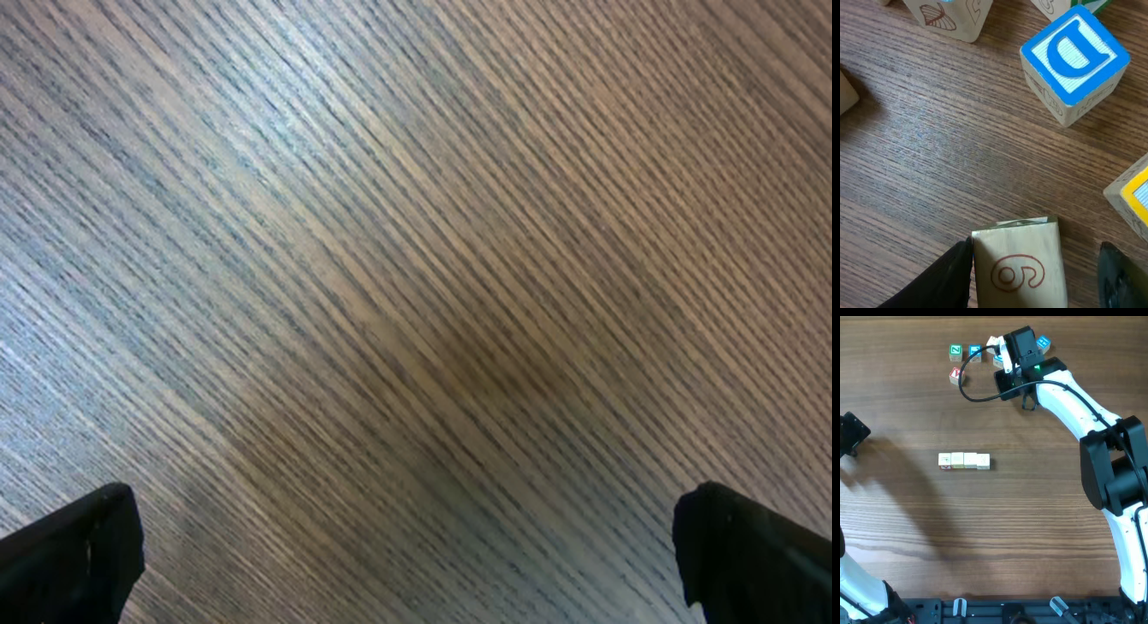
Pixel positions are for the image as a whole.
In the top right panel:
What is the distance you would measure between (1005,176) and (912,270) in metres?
0.059

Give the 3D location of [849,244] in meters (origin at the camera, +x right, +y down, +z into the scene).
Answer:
(-0.065, 0.041, 0.137)

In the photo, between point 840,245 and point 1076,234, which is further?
point 840,245

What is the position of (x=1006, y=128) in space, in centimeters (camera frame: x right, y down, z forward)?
(0.6, -1.2, 13.0)

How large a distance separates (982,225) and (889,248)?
4.3 cm

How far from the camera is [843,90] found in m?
0.137

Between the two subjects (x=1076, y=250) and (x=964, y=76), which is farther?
(x=964, y=76)

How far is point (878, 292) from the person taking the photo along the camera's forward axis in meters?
0.131

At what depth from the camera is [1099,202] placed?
0.117 meters

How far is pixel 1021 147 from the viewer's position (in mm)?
127

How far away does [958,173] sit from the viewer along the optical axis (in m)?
0.132

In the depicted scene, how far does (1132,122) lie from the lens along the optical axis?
0.119 m

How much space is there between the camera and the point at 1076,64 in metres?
0.097

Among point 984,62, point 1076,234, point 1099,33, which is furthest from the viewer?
point 984,62

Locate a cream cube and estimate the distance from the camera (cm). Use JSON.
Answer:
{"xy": [1016, 256], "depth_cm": 9.0}

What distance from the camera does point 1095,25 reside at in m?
0.097

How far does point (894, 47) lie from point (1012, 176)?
3.51 inches

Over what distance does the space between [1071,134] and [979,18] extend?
0.232 ft
